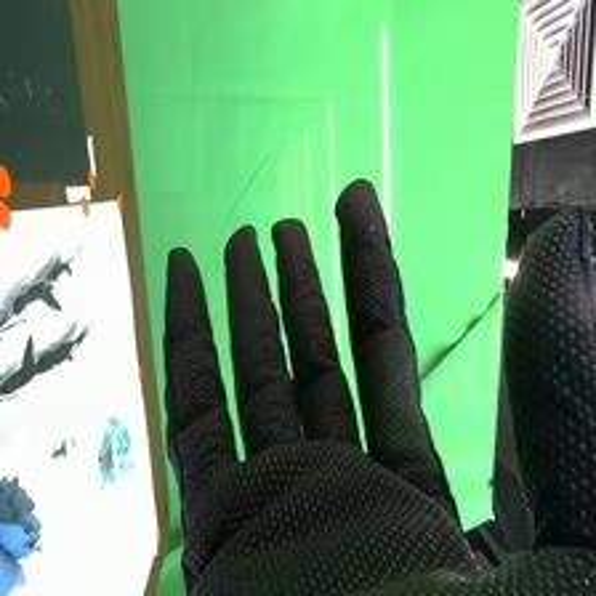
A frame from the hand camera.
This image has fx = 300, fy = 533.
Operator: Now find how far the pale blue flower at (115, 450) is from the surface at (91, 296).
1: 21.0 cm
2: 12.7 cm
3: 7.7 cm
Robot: 2: 12.7 cm
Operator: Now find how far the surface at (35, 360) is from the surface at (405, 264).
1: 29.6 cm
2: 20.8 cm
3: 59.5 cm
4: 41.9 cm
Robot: 3: 59.5 cm
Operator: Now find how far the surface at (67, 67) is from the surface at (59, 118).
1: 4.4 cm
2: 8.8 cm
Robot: 1: 4.4 cm
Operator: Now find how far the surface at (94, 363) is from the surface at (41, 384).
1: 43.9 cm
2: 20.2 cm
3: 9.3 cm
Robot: 3: 9.3 cm
